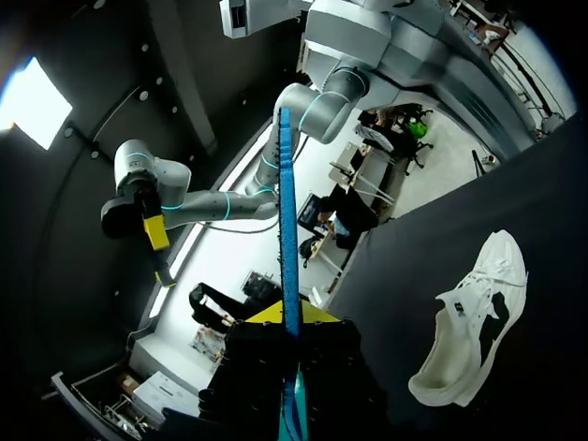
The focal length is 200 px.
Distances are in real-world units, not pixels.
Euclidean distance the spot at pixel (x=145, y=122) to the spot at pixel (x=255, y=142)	6.5 feet.
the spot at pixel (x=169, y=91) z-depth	4.9 feet.
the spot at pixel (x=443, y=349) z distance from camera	0.5 feet.
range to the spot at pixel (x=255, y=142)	10.8 feet.
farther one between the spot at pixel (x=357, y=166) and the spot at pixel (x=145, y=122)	The spot at pixel (x=357, y=166).
